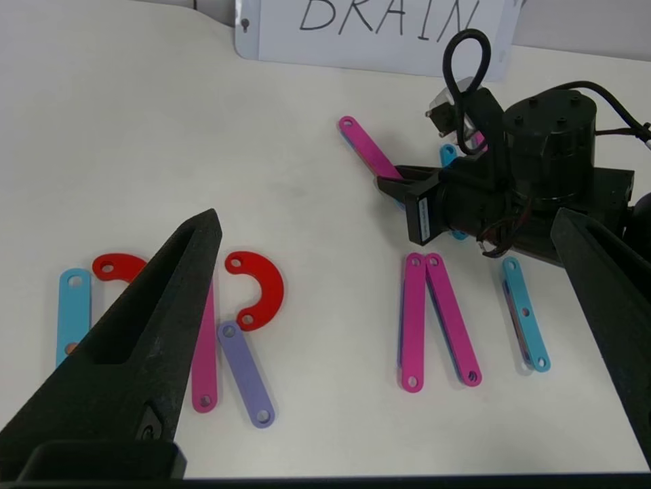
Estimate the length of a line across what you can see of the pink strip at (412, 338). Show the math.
Physical size ≈ 12.8 cm
Edges: (411, 392), (414, 253)
Size in the image = sqrt((414 - 411)^2 + (392 - 253)^2) = 139 px
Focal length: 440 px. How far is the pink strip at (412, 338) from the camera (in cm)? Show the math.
Distance = focal length * physical size / size in the image = 440 * 12.8 / 139 = 40.5 cm
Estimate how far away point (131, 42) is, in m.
0.432
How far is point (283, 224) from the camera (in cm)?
40.6
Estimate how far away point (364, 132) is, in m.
0.465
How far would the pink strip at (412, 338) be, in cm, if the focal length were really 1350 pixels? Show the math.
Distance = focal length * physical size / size in the image = 1350 * 12.8 / 139 = 124.3 cm
